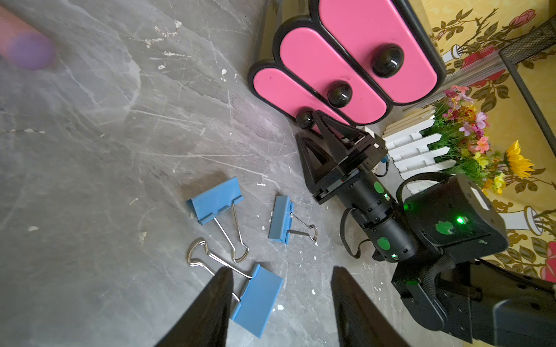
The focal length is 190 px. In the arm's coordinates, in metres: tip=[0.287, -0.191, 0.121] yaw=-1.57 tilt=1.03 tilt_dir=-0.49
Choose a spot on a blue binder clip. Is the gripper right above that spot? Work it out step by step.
Blue binder clip: at (221, 198)
Spot straight below the gripper: (203, 266)
Error right in the image ≈ 0.005 m
Error up in the image ≈ 0.058 m
Image right, in the arm's axes = (cos(yaw), sin(yaw)) = (cos(-1.57), sin(-1.57)) = (0.001, -1.000)
Image up, in the arm's axes = (-sin(yaw), cos(yaw)) = (1.000, 0.001)
Move = error right * image right + error up * image up = 0.005 * (0.001, -1.000) + 0.058 * (1.000, 0.001) = (0.058, -0.005) m
New position = tip + move = (0.287, -0.191) + (0.058, -0.005) = (0.345, -0.196) m
Length of the move = sqrt(0.058^2 + (-0.005)^2) = 0.058 m
Lined up (within 0.02 m)? 0.058 >= 0.02, so no
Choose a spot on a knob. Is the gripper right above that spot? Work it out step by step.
Knob: at (387, 63)
Spot straight below the gripper: (203, 266)
Error right in the image ≈ 0.106 m
Error up in the image ≈ 0.173 m
Image right, in the arm's axes = (cos(yaw), sin(yaw)) = (cos(-1.57), sin(-1.57)) = (0.001, -1.000)
Image up, in the arm's axes = (-sin(yaw), cos(yaw)) = (1.000, 0.001)
Move = error right * image right + error up * image up = 0.106 * (0.001, -1.000) + 0.173 * (1.000, 0.001) = (0.173, -0.106) m
New position = tip + move = (0.287, -0.191) + (0.173, -0.106) = (0.460, -0.297) m
Length of the move = sqrt(0.173^2 + (-0.106)^2) = 0.203 m
Lined up (within 0.02 m)? 0.203 >= 0.02, so no
